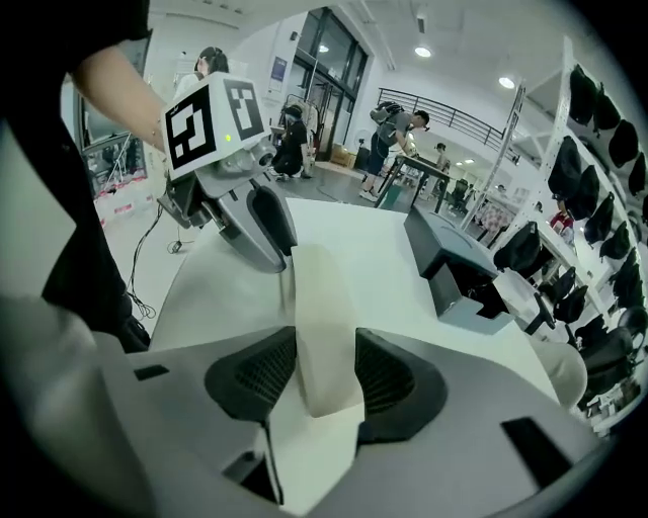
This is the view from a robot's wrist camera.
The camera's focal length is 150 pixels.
Range to pixel (313, 130)?
Answer: Roughly 2.92 m
Range to pixel (345, 309)?
Answer: Roughly 0.17 m
Camera-to-pixel (359, 128) range?
Answer: Roughly 4.29 m
Between pixel (251, 172) and pixel (345, 309), what's the distance?
Answer: Roughly 0.18 m
How far does the camera sit from pixel (336, 118)?
Answer: Roughly 3.97 m
Identify whichever of pixel (450, 297) and pixel (335, 144) lies farther from the camera.
Answer: Pixel (335, 144)
How far is pixel (335, 144) from pixel (359, 128)?
Answer: Roughly 1.04 m
Distance from pixel (450, 297) to pixel (313, 130)?
Answer: Roughly 4.05 m
